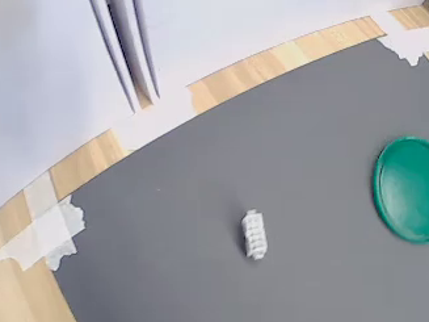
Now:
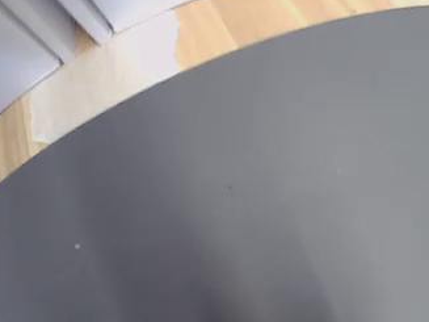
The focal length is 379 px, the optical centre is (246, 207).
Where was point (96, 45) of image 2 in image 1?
[151, 104]
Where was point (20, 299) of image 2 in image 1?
[121, 224]
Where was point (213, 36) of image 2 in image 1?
[206, 99]
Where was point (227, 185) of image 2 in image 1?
[221, 158]
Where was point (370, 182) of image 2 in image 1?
[277, 150]
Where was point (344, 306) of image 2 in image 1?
[274, 198]
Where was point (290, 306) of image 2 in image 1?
[252, 200]
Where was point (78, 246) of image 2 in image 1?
[158, 190]
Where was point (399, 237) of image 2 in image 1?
[293, 169]
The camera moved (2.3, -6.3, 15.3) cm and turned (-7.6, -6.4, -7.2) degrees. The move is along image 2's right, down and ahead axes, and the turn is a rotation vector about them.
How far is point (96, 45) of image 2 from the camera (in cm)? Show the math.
In image 1: (151, 104)
Lens distortion: too large to triangulate
Depth by eye ≈ 10.9 cm
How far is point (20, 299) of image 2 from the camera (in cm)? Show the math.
In image 1: (121, 224)
Lens distortion: too large to triangulate
Depth by eye ≈ 10.1 cm
